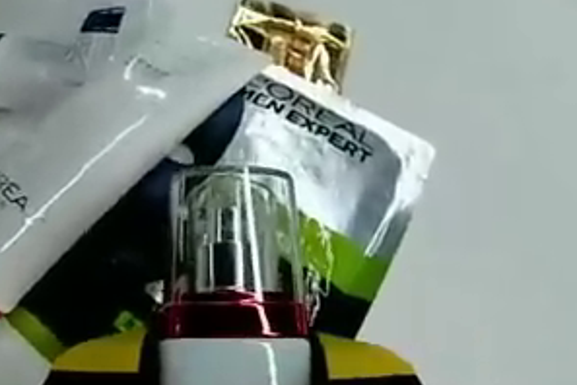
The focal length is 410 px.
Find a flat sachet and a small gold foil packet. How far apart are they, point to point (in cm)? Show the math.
Flat sachet: at (331, 168), depth ≈ 16.5 cm
Small gold foil packet: at (292, 37), depth ≈ 20.8 cm
Difference across the image ≈ 6.7 cm
Depth difference = 20.8 − 16.5 = 4.3 cm
Total distance = √(difference across the image² + depth difference²) = √(6.7² + 4.3²) = 8.0 cm
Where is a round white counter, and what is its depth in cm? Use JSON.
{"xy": [556, 117], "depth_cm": 20.7}
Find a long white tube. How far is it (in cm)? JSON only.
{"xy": [78, 197], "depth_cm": 12.9}
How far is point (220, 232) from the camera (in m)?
0.112
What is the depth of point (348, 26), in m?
0.226
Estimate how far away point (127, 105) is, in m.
0.155
